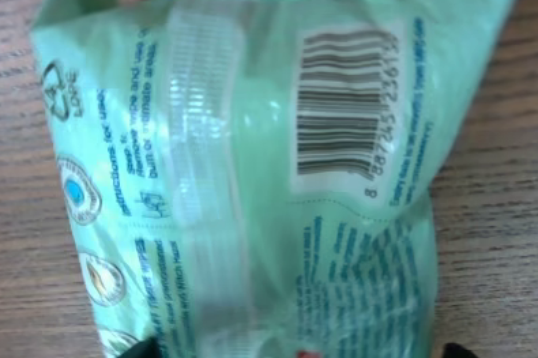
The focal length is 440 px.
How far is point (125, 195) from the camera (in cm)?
7.3
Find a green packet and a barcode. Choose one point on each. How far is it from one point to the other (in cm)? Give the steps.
Green packet: at (259, 95), depth ≈ 6.5 cm
Barcode: at (350, 72), depth ≈ 6.6 cm
Offset across the image ≈ 1.4 cm
Depth offset = 6.6 - 6.5 = 0.1 cm
Distance = sqrt(offset across the image^2 + depth offset^2) = sqrt(1.4^2 + 0.1^2) = 1.4 cm
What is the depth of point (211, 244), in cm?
7.5
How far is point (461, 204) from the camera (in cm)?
10.9
